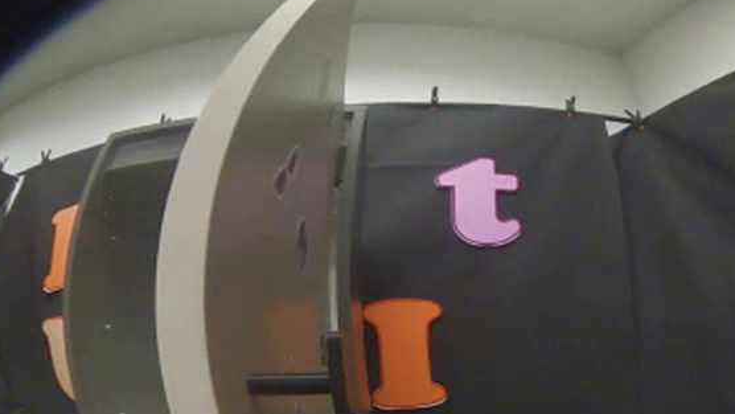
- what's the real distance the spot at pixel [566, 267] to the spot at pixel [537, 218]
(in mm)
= 161
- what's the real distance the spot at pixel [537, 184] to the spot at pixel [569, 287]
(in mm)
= 322
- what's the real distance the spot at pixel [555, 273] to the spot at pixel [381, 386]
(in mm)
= 525
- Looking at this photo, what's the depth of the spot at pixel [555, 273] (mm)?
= 970
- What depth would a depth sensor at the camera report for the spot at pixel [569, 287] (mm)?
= 955
